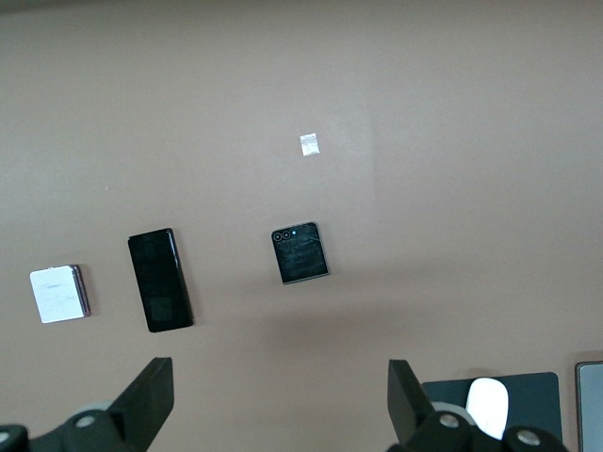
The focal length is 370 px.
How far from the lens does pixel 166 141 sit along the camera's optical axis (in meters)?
0.554

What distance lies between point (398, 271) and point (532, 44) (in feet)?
1.221

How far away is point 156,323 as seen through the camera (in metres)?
0.581

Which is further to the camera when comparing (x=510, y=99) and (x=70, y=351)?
(x=70, y=351)

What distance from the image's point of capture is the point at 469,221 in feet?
1.768

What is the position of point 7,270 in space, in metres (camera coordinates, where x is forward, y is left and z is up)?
(0.595, 0.489, -0.067)

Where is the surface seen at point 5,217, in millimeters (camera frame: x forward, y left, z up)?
(584, 483, 21)

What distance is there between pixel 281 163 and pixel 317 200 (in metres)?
0.077

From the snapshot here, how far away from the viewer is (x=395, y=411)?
0.446ft

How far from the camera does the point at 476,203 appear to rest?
53.5 cm

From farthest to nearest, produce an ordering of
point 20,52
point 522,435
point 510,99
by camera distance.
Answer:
point 20,52, point 510,99, point 522,435

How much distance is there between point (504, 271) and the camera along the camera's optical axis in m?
0.543

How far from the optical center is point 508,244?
539 millimetres

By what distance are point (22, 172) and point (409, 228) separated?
0.612 m

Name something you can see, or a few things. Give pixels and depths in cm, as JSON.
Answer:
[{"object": "long slim black phone", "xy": [158, 280], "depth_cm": 57.2}, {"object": "small pale lavender phone", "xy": [60, 293], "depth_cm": 58.0}]

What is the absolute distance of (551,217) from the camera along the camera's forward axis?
0.531 m

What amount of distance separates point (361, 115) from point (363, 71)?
0.205 feet

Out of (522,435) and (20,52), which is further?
(20,52)
